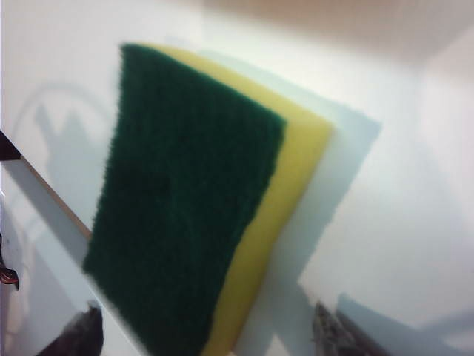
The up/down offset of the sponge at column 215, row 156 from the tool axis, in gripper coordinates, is 4 cm up.
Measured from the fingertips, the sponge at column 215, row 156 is 4 cm away.
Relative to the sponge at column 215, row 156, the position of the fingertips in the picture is lower.
